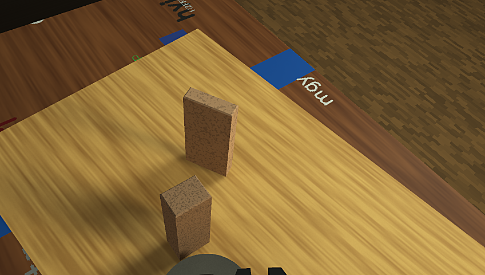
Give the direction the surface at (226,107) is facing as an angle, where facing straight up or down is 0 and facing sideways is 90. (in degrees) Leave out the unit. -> 0
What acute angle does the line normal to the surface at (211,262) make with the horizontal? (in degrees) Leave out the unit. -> 90
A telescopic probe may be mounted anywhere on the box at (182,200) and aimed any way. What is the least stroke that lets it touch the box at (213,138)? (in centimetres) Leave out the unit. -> 4
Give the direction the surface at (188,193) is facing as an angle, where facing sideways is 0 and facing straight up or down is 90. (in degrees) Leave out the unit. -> 90
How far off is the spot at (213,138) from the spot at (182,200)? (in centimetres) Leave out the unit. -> 7
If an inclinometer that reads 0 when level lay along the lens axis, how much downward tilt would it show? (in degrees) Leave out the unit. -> 53
